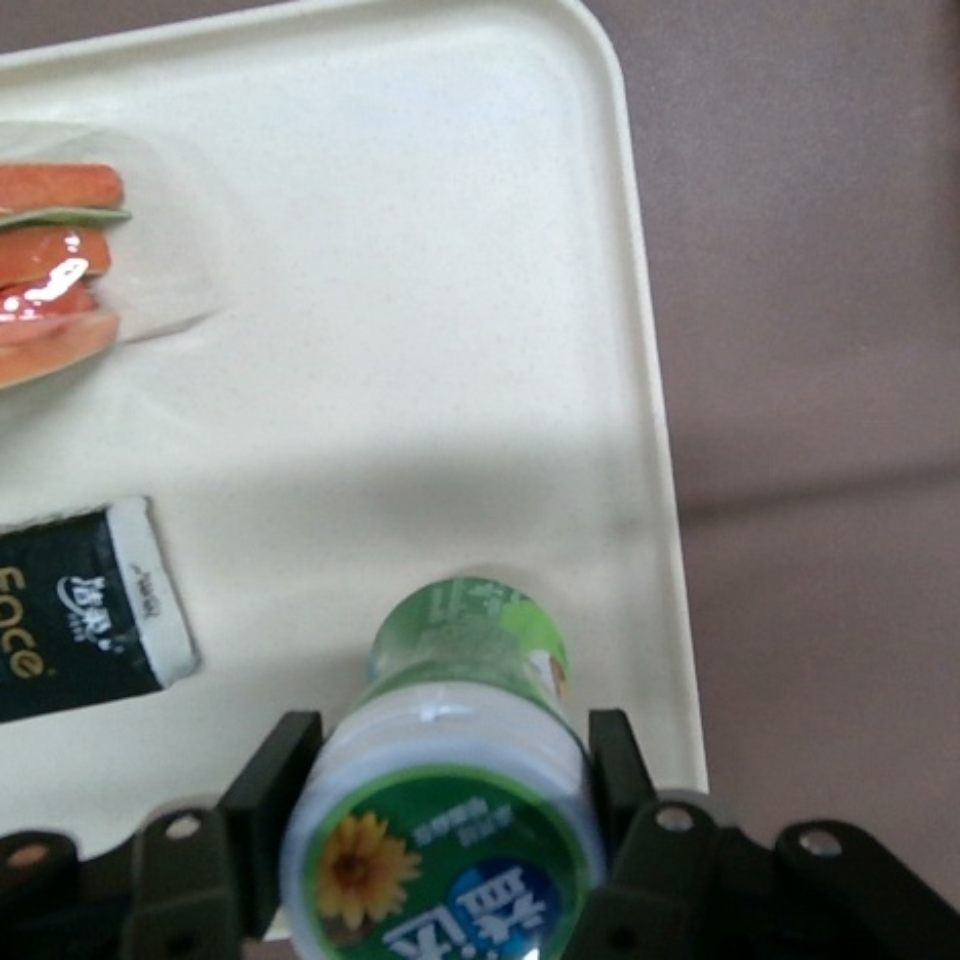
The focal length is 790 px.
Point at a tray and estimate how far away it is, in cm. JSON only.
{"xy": [411, 401], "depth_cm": 22.8}
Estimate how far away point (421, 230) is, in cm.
22.0
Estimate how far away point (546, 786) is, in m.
0.12
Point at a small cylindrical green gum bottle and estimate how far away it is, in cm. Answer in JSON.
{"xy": [444, 837], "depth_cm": 12.4}
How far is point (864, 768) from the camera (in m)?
0.24
